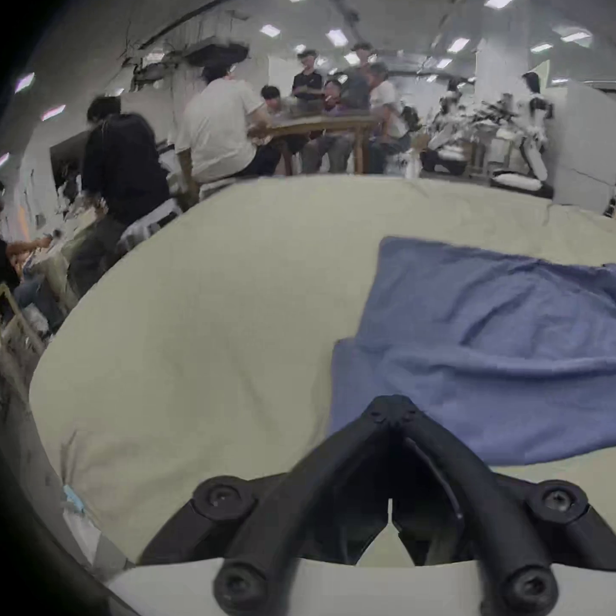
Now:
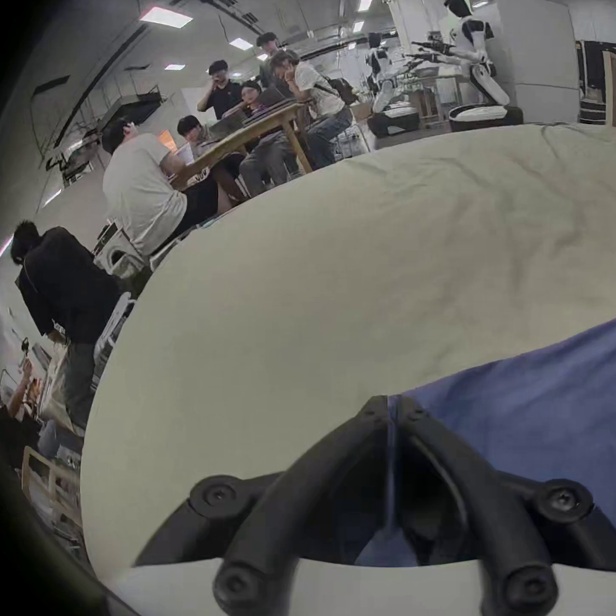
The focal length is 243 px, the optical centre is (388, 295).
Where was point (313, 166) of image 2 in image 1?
[364, 170]
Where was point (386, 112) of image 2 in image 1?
[439, 151]
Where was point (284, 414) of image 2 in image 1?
[350, 272]
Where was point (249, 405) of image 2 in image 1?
[325, 266]
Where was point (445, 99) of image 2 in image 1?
[494, 158]
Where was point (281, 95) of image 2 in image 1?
[360, 104]
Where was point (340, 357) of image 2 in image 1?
[388, 259]
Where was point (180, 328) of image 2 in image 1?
[260, 228]
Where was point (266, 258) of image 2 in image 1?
[340, 212]
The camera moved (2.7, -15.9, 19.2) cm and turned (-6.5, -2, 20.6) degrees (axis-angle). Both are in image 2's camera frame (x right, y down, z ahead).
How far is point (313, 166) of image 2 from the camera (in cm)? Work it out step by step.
Match in image 1: (364, 170)
Lens distortion: too large to triangulate
Depth by eye ~ 158.8 cm
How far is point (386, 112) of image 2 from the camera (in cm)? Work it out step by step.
Match in image 1: (439, 151)
Lens distortion: too large to triangulate
Depth by eye ~ 264.4 cm
